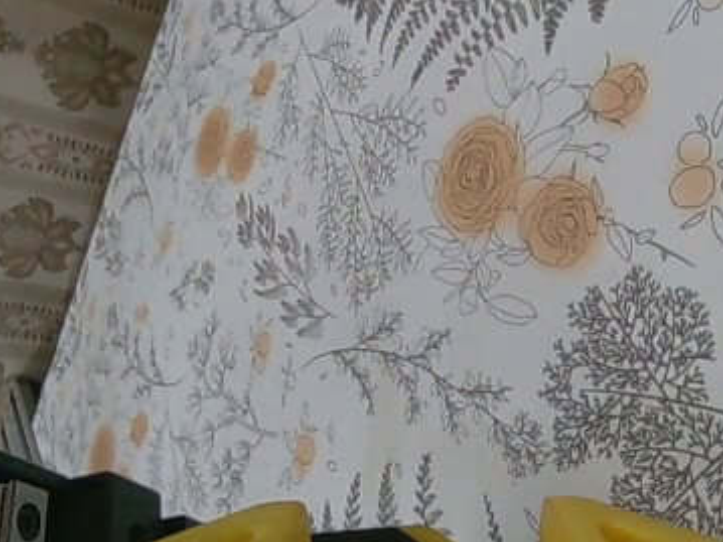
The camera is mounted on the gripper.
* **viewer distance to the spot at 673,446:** 18.6 centimetres.
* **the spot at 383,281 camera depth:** 29.0 centimetres.
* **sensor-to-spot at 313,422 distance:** 31.2 centimetres.
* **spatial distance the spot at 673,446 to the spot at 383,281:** 12.9 centimetres.
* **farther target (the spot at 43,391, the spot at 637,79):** The spot at 43,391.
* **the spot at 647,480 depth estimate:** 19.0 centimetres.
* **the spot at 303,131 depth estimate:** 35.6 centimetres.
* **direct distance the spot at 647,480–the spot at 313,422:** 15.1 centimetres.
